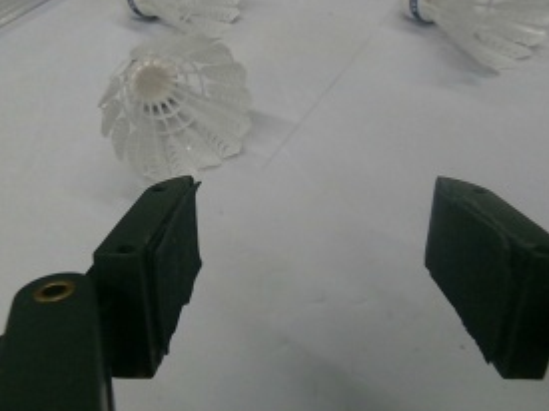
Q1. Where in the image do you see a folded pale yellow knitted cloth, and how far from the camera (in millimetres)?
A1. Not in frame

